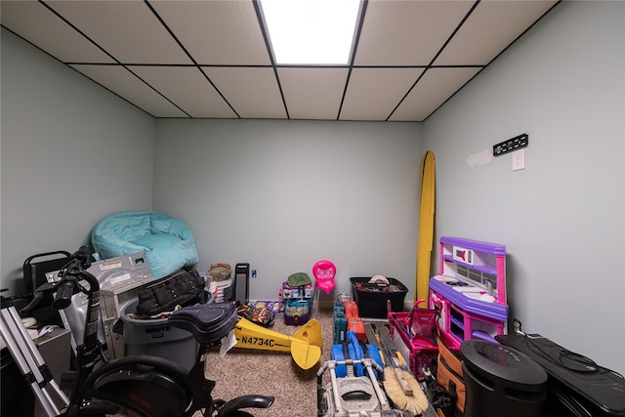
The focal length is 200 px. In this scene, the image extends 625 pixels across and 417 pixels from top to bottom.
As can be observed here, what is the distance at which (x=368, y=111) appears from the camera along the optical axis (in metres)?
2.39

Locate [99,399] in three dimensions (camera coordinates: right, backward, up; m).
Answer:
(-1.11, -1.05, -1.00)

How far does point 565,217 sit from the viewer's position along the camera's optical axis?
1.09 metres

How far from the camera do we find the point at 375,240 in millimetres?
2676

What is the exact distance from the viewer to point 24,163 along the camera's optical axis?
146 centimetres

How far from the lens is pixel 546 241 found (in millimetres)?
1187

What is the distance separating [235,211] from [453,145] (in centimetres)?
264

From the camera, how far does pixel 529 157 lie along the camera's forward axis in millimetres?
1284

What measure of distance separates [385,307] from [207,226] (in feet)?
7.96

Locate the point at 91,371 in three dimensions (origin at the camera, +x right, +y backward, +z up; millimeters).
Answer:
(-1136, -1032, -837)

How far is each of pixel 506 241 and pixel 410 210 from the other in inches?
48.6

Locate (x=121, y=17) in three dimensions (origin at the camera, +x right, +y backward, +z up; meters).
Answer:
(-1.19, -1.25, 1.19)

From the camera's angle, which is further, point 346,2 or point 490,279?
point 490,279

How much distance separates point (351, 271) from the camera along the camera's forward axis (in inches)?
105

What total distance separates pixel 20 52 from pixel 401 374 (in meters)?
3.41

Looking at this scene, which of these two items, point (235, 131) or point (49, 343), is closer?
point (49, 343)

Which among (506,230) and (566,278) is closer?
(566,278)

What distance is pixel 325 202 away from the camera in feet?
8.80

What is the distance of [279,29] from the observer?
4.38ft

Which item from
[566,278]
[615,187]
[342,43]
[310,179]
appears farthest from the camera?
[310,179]

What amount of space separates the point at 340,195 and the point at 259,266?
4.72 ft

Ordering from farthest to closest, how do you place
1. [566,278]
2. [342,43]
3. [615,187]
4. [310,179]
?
[310,179] > [342,43] > [566,278] > [615,187]

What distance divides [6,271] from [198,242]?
4.69 feet
